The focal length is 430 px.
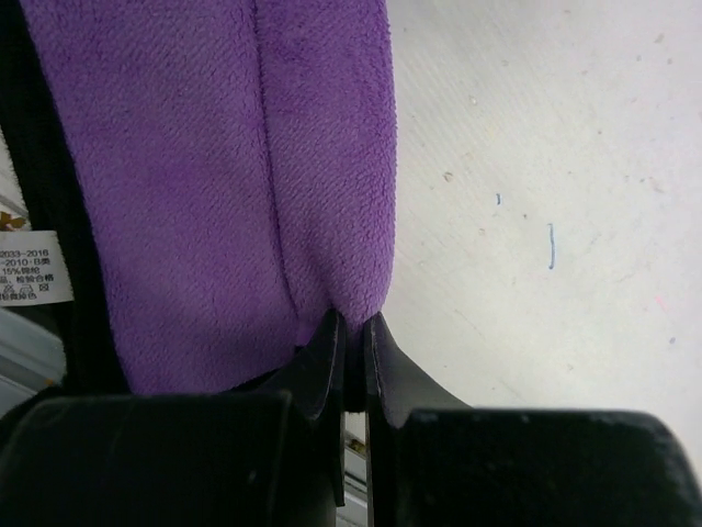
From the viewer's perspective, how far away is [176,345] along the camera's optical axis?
0.468 ft

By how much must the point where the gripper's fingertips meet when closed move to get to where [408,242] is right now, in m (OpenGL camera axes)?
(0.022, 0.030, -0.038)

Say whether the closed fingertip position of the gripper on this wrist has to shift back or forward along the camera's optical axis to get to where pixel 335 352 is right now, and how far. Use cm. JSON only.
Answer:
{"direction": "back", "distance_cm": 4.5}

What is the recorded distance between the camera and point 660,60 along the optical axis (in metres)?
0.239

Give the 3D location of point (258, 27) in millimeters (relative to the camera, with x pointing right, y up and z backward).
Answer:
(-32, 76, -134)

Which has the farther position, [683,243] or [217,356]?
[683,243]

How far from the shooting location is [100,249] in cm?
13.2

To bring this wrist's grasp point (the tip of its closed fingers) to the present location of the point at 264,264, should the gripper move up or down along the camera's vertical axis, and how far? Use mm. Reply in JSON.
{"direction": "up", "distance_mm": 20}

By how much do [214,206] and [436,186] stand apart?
3.75 inches

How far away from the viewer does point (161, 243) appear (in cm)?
13.7

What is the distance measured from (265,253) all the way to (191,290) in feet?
0.089

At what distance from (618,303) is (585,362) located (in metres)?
0.041

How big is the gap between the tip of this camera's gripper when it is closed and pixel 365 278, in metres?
0.020

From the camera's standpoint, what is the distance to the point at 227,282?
0.146m

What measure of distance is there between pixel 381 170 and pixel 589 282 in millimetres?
165

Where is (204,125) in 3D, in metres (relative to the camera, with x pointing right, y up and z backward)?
(-0.049, 0.045, -0.135)

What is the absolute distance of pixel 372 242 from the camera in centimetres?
13.6

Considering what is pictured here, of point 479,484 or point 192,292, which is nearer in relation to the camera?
point 479,484

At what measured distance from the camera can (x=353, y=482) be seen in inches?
7.51

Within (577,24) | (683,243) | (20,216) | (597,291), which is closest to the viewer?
(20,216)

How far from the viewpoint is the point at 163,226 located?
0.448 ft

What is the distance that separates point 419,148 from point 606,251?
0.135 metres

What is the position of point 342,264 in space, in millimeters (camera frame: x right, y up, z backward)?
(-5, 2, -137)

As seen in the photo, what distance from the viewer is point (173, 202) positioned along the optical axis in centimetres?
13.7

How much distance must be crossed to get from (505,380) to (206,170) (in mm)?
175

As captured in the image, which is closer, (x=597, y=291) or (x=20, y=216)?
(x=20, y=216)

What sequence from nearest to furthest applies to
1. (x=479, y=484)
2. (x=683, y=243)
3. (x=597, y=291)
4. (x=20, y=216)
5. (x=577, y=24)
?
(x=479, y=484), (x=20, y=216), (x=577, y=24), (x=597, y=291), (x=683, y=243)
